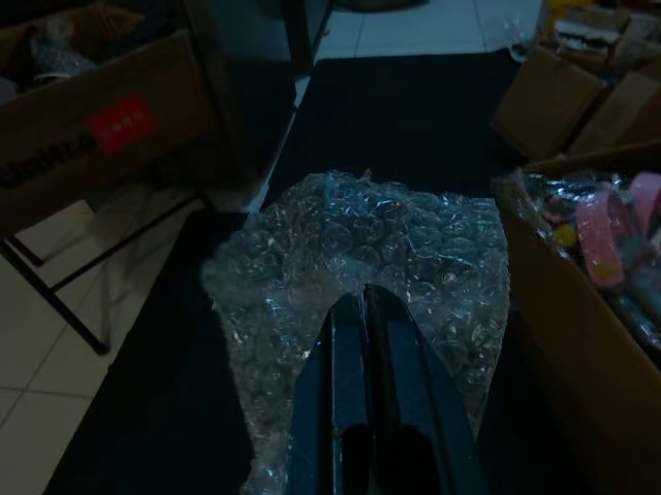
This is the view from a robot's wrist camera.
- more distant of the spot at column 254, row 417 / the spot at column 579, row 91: the spot at column 579, row 91
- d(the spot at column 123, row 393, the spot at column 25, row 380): 26.5 cm
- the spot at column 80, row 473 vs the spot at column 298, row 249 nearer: the spot at column 298, row 249
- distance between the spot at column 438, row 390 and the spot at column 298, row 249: 7.3 cm
